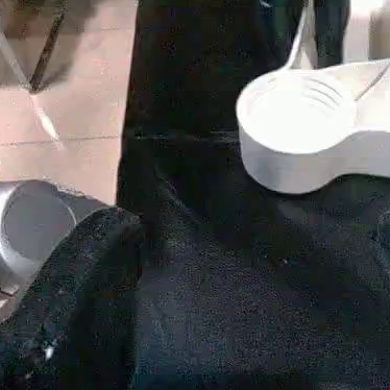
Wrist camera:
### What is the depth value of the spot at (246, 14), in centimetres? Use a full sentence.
The spot at (246, 14) sits 29.8 centimetres from the camera.

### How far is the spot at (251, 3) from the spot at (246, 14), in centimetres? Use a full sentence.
A string stretched from the spot at (251, 3) to the spot at (246, 14) would measure 1.3 centimetres.

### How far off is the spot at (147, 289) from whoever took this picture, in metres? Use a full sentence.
The z-distance from the camera to the spot at (147, 289) is 0.182 metres.

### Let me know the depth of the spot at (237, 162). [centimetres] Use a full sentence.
The camera sees the spot at (237, 162) at a depth of 21.9 centimetres.

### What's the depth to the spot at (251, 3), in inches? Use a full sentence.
Relative to the camera, the spot at (251, 3) sits at a depth of 12.0 inches.

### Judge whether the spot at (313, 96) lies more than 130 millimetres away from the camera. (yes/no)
Yes

